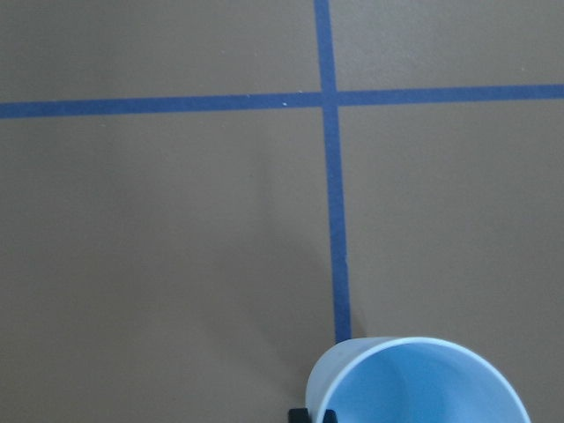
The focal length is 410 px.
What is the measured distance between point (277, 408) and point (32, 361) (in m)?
0.144

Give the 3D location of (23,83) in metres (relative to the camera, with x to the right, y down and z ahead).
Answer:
(-0.160, -0.080, 0.251)

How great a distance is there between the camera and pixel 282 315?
0.244 m

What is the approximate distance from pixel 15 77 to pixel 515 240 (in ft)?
1.071

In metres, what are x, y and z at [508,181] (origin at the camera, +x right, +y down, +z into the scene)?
(0.144, -0.020, 0.260)

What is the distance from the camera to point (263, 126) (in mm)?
256

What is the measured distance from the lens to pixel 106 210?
9.67 inches

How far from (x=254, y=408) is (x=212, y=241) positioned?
10.0 cm

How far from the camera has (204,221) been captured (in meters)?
0.248

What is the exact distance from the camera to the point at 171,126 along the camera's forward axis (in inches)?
9.96

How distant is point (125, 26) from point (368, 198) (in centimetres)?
18.8

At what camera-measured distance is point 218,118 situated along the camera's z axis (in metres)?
0.255

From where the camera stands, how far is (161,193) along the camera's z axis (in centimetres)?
24.8

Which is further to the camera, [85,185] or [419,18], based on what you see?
[419,18]

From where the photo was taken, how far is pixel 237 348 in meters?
0.241

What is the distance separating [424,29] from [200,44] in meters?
0.146

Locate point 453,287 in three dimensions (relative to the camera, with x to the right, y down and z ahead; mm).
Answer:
(105, 46, 251)

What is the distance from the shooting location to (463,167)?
0.259 m

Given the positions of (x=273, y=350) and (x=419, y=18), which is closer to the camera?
(x=273, y=350)

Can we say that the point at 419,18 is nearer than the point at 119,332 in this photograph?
No

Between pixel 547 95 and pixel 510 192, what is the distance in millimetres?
71
